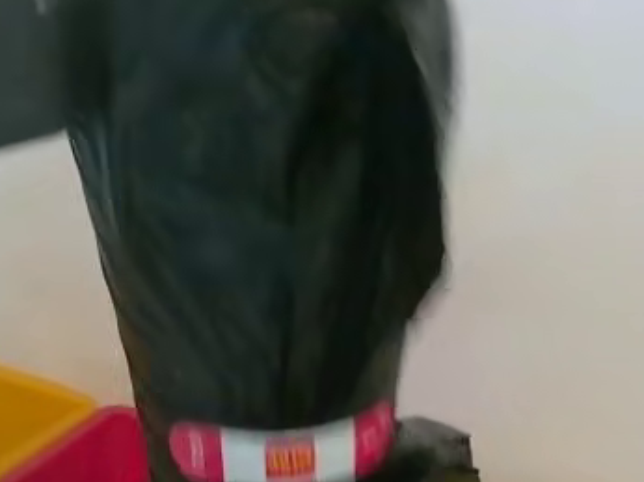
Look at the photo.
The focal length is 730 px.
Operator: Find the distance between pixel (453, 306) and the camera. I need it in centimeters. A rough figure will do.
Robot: Somewhere near 41 centimeters.
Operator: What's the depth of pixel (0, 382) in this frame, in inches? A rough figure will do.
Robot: Around 17 inches.
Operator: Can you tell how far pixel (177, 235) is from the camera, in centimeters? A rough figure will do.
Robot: 10 centimeters from the camera.
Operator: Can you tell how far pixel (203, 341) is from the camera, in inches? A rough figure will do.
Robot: 4 inches.
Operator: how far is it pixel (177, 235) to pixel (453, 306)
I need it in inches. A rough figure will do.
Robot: My estimate is 13 inches.
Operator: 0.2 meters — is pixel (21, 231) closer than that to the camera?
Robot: No.
